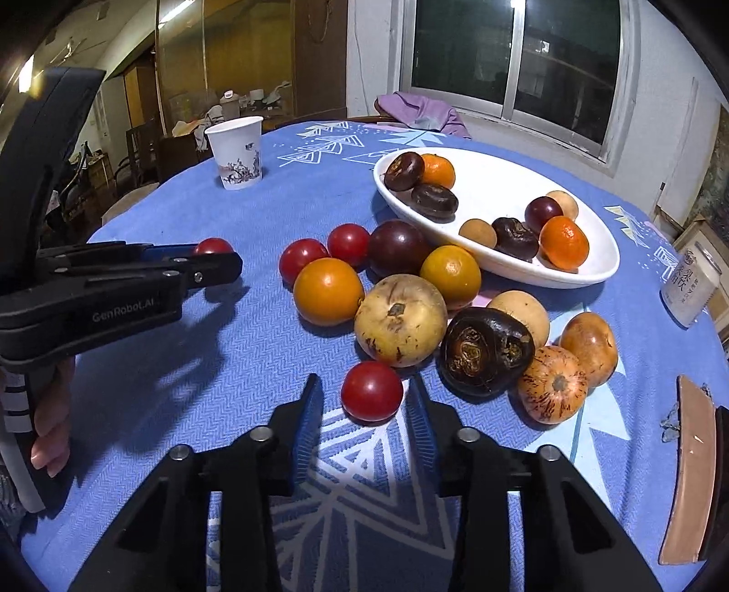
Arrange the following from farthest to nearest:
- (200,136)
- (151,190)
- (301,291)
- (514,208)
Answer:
(151,190) > (200,136) > (514,208) > (301,291)

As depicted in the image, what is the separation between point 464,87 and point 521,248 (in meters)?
1.40

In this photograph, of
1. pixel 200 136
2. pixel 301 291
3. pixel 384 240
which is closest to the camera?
pixel 301 291

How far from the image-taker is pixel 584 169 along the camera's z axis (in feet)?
2.87

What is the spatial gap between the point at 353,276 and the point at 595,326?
0.14 metres

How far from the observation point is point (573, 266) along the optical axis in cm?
17.6

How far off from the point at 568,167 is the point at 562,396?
1.37 m

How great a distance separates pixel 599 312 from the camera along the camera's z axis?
0.17 m

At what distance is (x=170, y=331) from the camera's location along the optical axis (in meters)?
0.15

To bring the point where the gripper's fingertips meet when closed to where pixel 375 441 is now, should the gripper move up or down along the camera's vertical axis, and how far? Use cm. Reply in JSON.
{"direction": "down", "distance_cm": 2.3}

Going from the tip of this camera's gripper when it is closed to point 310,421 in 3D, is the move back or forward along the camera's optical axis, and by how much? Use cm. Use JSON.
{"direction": "back", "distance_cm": 3.3}

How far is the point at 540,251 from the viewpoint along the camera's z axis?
20.4 centimetres

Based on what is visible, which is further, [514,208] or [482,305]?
[514,208]

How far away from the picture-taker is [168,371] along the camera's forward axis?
0.440 ft

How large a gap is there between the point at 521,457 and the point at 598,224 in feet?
0.96

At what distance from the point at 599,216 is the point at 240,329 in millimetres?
488

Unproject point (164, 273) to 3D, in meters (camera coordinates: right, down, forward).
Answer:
(-0.076, -0.014, 0.086)

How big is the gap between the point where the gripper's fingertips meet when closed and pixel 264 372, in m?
0.06

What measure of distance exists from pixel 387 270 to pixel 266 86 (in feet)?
5.36

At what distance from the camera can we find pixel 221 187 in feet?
0.98

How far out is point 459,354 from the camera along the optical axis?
0.412 ft

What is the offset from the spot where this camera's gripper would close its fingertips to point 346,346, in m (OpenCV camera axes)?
(-0.012, -0.017, 0.024)

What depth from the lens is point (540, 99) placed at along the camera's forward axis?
2.771 ft

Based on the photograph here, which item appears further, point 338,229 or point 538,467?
point 338,229

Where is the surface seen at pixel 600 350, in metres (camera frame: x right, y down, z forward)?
(0.128, 0.022, 0.113)

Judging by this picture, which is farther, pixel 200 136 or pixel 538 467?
pixel 200 136

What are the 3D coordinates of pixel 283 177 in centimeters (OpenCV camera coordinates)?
(-10.3, -16.6, 31.3)
